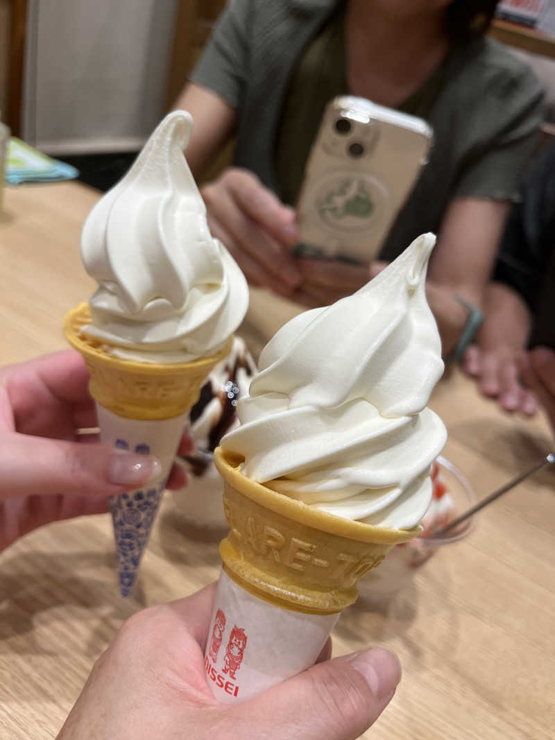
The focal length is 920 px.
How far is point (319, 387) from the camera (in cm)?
26.4
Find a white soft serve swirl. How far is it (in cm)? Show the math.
Pixel: (351, 402)
Edge pixels: (315, 507), (426, 234)
Apparent span = sqrt((426 - 315)^2 + (507 - 234)^2) = 295 px
Real span: about 8.5 cm
Distance from the camera = focal length * real span / apparent span = 920 * 8.5 / 295 = 26.5 cm
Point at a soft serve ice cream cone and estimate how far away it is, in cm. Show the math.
Pixel: (152, 318)
Edge pixels: (126, 592), (171, 114)
Apparent span = sqrt((171 - 126)^2 + (592 - 114)^2) = 480 px
Real span: about 16.4 cm
Distance from the camera = focal length * real span / apparent span = 920 * 16.4 / 480 = 31.4 cm
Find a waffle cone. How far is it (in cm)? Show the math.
Pixel: (295, 546)
Edge pixels: (225, 514), (361, 575)
Apparent span = sqrt((361 - 225)^2 + (575 - 514)^2) = 149 px
Real span: about 4.2 cm
Distance from the camera = focal length * real span / apparent span = 920 * 4.2 / 149 = 25.9 cm
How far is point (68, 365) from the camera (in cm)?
37.4
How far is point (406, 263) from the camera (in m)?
0.27
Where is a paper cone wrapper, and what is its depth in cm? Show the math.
Pixel: (137, 426)
Edge pixels: (86, 304), (128, 594)
Apparent span = sqrt((128 - 86)^2 + (594 - 304)^2) = 293 px
Real span: about 10.4 cm
Distance from the camera = focal length * real span / apparent span = 920 * 10.4 / 293 = 32.7 cm
